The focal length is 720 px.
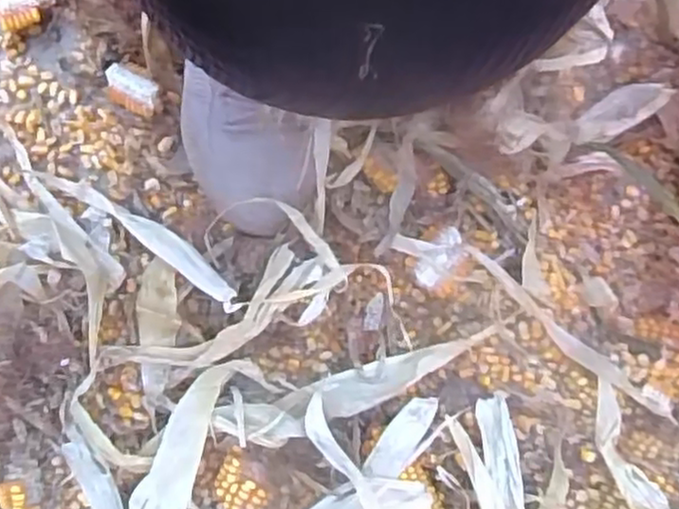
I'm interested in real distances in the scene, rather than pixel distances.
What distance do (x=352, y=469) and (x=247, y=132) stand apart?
0.235m

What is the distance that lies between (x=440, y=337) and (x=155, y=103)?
0.269m

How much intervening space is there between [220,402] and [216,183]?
153mm

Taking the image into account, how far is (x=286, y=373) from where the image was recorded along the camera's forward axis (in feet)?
1.699

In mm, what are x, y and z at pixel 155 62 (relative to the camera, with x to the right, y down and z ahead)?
(-137, -142, 517)

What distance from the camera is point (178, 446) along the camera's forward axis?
473 mm

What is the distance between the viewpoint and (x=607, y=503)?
476mm

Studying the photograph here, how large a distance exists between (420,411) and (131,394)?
0.200 metres

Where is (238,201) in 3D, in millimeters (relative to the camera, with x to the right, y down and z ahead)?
(-73, -37, 498)

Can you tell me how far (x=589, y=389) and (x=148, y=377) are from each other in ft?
0.959

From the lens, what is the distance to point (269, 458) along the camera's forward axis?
49.2cm

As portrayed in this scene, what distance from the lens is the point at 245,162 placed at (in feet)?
1.635

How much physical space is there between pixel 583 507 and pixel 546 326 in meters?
0.116

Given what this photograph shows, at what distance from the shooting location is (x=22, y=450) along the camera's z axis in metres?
0.478

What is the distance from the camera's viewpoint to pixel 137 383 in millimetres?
497

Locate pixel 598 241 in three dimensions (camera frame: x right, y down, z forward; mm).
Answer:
(189, -10, 562)

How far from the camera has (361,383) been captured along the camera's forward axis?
491 mm

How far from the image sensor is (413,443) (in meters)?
0.485
